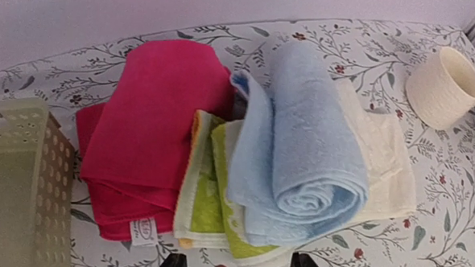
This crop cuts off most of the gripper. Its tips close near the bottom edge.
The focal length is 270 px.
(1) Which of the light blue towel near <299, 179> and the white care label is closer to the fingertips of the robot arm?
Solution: light blue towel
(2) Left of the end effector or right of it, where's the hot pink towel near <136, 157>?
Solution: left
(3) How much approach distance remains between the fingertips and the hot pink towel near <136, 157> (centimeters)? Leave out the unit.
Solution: 12.1
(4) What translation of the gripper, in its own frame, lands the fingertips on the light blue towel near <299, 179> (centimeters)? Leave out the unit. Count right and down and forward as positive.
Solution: 4.0, 2.0, 8.2
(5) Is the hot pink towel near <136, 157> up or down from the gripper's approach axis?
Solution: down
